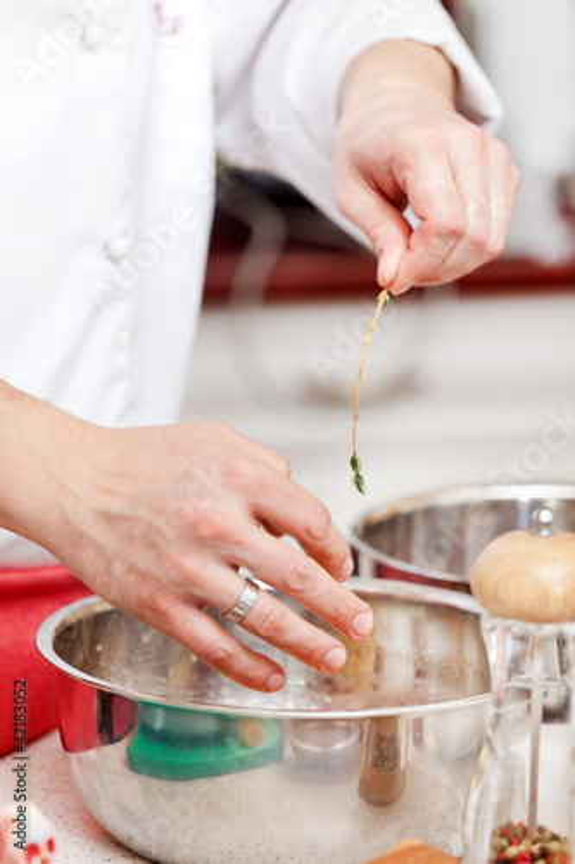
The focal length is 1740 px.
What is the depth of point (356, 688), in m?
0.868
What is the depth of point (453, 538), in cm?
105.1
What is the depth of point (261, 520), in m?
0.714
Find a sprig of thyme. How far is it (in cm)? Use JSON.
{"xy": [358, 384], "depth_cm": 77.4}
